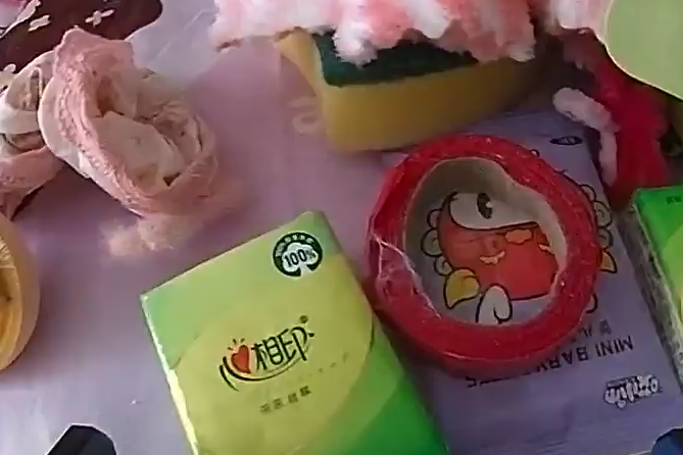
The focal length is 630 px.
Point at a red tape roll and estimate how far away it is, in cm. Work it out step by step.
Pixel: (464, 346)
Opposite edges: (372, 215), (591, 299)
Span in the image = √((591 − 372)² + (299 − 215)²) = 235 px
Physical span ≈ 5.2 cm
Distance = focal length × physical span / span in the image = 630 × 5.2 / 235 = 13.9 cm
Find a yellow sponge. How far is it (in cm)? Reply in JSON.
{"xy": [412, 93], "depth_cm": 15.4}
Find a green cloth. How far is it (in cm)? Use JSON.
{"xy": [679, 29], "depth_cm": 12.7}
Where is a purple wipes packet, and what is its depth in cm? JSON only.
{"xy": [605, 397], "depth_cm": 13.2}
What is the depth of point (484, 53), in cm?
14.4
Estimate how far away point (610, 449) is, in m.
0.128
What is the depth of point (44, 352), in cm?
14.5
